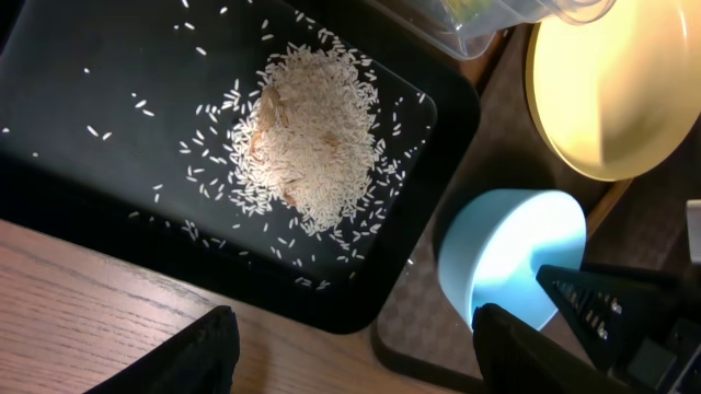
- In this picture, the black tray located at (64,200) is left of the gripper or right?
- Left
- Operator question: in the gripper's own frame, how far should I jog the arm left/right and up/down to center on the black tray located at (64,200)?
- 17.4 cm left, then 2.3 cm down
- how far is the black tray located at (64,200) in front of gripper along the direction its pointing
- Approx. 11.8 cm
